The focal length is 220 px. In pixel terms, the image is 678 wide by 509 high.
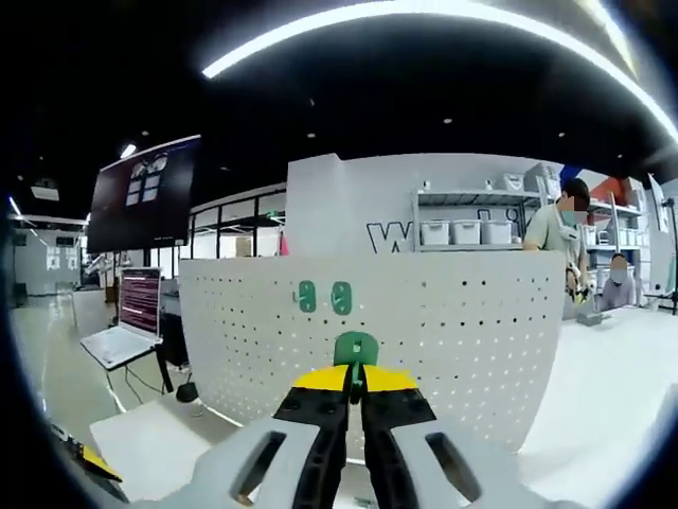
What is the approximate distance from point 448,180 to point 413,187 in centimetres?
47.9

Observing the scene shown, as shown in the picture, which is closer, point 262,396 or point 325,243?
point 262,396

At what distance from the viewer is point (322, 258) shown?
0.295m

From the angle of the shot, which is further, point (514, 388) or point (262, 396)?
point (262, 396)

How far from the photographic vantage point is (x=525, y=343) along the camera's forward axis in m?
0.221

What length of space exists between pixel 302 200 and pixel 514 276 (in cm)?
292.0

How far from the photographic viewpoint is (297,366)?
30.7 cm

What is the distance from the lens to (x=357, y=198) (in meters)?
2.885

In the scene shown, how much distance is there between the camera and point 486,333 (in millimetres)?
238

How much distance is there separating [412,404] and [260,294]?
304 mm

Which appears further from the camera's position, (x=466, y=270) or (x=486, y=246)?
(x=486, y=246)

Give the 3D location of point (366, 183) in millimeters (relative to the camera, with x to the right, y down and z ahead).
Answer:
(188, -1021, 2860)

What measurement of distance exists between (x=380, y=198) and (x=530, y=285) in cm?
272.3

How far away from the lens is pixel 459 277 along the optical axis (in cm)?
25.0

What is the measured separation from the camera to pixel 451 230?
6.847ft

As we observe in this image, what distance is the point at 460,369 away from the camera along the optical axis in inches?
9.69

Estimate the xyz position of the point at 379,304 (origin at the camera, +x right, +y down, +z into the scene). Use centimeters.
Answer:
(3.5, 5.5, 27.5)

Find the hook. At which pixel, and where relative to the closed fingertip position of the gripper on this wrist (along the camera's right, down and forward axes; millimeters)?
(355, 350), offset (-9, -6, -10)
